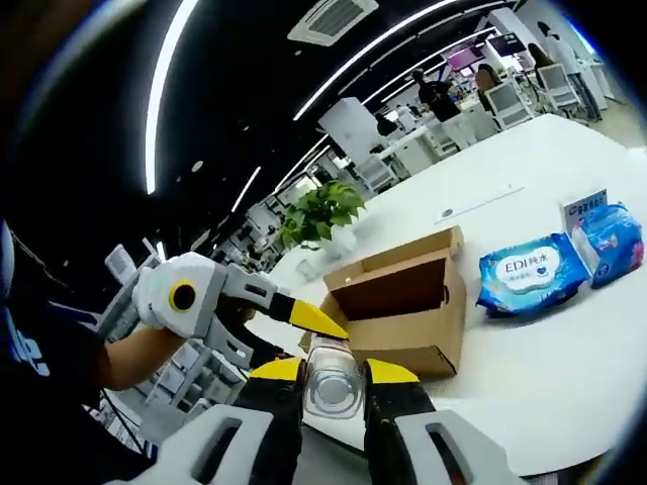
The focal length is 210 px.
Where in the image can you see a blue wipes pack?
[531, 273]

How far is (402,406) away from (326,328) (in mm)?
98

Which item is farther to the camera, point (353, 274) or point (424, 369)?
point (353, 274)

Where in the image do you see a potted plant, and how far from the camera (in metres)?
[324,212], 0.788 metres

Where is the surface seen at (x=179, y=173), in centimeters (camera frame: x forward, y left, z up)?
(276.7, 264.6, 148.5)

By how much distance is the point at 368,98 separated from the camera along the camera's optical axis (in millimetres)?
4878

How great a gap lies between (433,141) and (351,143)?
2.888 meters

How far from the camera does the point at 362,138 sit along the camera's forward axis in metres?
4.964

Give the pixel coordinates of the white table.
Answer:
(546,374)

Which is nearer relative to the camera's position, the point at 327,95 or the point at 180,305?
the point at 180,305

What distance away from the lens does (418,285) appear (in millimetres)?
352

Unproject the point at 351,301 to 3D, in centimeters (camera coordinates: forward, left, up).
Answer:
(47.6, -4.1, -9.6)

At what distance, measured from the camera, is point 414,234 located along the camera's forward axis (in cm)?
60.0

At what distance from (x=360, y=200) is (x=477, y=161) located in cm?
51.7

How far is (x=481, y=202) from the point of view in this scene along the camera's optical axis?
454 millimetres

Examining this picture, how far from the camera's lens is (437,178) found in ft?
2.616

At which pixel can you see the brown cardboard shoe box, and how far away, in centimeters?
(404,312), 40.7 centimeters

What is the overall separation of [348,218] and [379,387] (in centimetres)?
77.5

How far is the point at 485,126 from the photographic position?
1.921 m

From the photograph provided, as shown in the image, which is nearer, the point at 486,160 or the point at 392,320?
the point at 392,320

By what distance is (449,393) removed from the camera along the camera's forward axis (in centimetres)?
21.1
